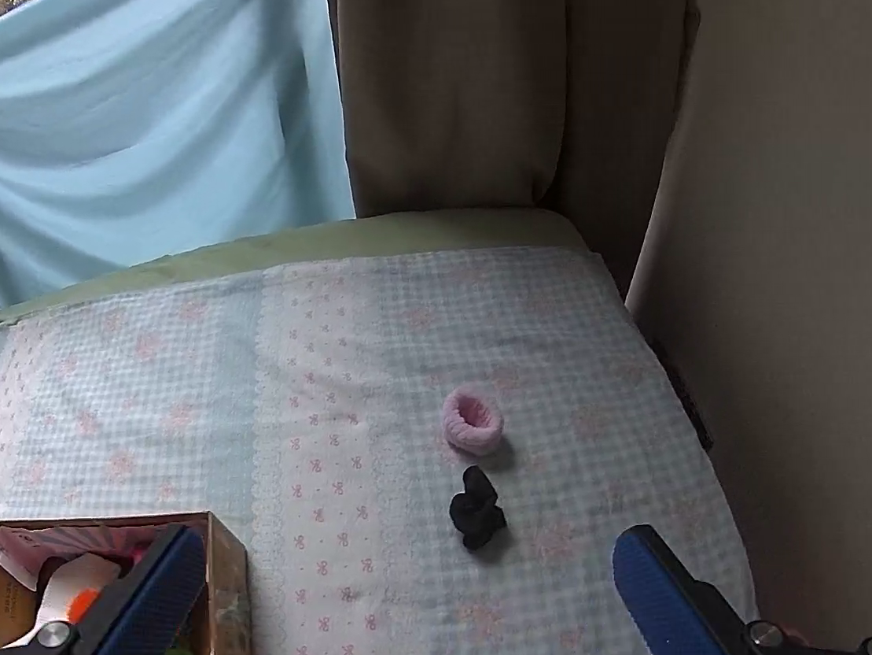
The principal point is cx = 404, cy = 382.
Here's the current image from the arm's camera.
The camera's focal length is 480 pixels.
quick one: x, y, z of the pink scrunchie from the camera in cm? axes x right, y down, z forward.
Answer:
(6.8, 2.7, 54.1)
